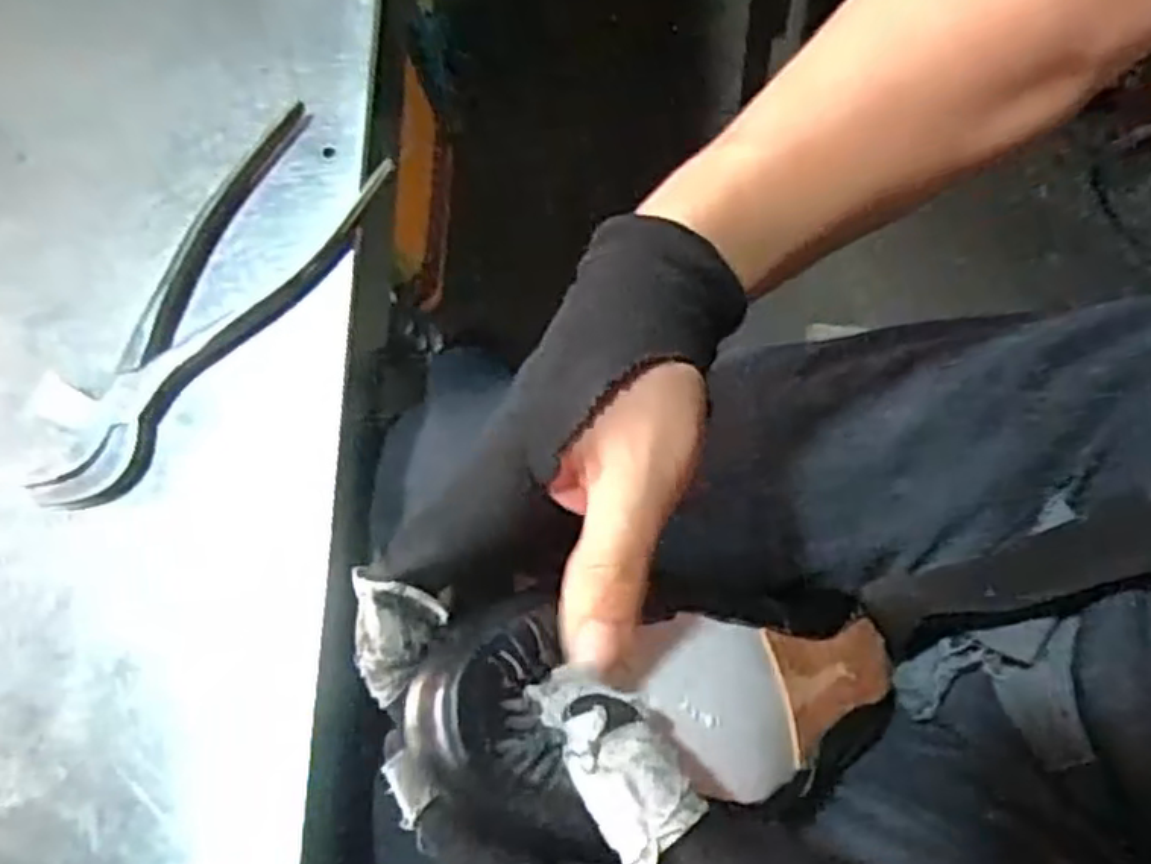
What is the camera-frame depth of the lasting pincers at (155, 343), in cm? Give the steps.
Edge pixels: (389, 158), (70, 510)
True size parallel to the image plane ≈ 19.7 cm
Size in the image = √((389 - 70)² + (510 - 158)²) = 475 px
Focal length ≈ 940 px
Depth = focal length · true size / size in the image = 940 · 19.7 / 475 = 39.0 cm
